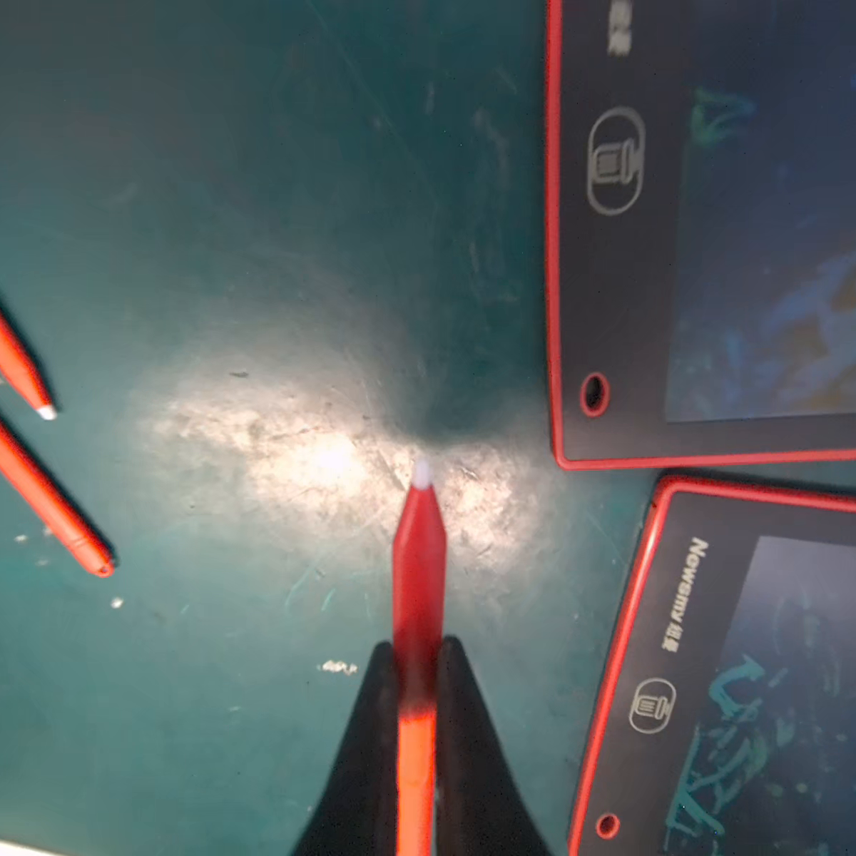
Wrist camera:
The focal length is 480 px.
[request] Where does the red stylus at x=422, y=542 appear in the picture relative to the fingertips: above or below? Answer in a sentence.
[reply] The red stylus at x=422, y=542 appears above the fingertips in the picture.
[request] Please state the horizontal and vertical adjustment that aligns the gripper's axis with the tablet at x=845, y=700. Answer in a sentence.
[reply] It's 5.4 inches to the right and 2.3 inches down in the gripper's frame.
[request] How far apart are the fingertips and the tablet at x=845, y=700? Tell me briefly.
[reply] It's 6.0 inches.
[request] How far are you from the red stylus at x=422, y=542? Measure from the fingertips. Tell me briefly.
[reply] My estimate: 1.1 inches.
